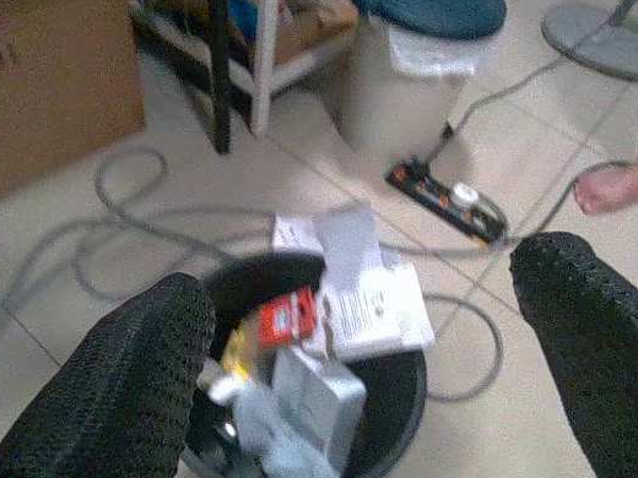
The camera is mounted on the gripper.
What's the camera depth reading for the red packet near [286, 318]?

20.4 inches

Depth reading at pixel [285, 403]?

20.4 inches

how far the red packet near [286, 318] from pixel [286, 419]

4.2 inches

